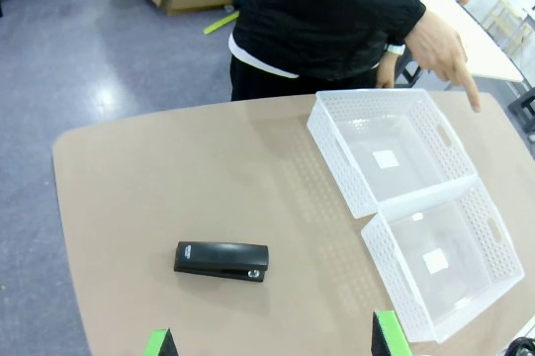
- In the real world, how long is the stapler @ x=222, y=261?
a) 11.3 centimeters
b) 8.0 centimeters
c) 15.9 centimeters
- a)
- what is distance of the stapler @ x=222, y=261 to the camera
a) 85.2 centimeters
b) 10.7 centimeters
c) 42.7 centimeters
d) 21.4 centimeters
- c)
